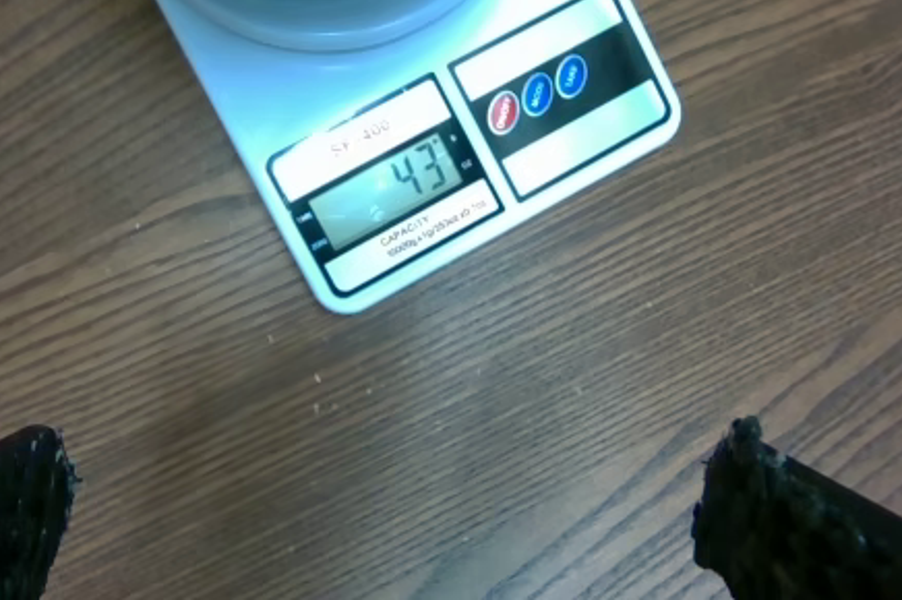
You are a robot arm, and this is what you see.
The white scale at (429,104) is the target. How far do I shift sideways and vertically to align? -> Right 1.2cm and up 0.7cm
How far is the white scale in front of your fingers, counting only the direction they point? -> 16.1cm
